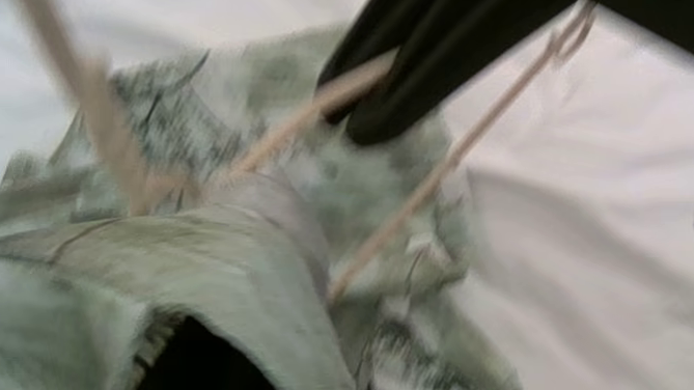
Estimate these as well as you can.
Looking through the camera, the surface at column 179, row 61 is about 36.2 centimeters away.
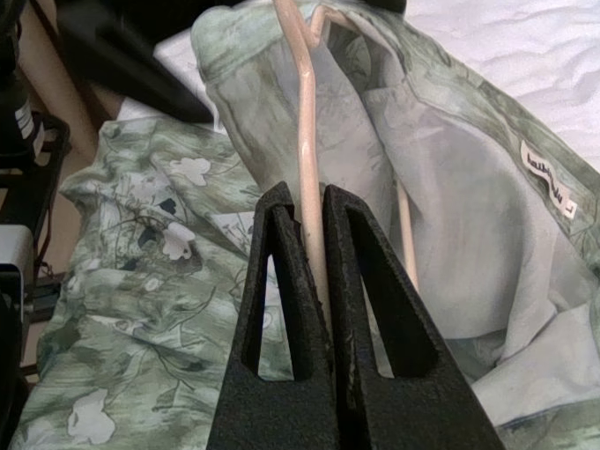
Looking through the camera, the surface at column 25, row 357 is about 52.8 centimeters away.
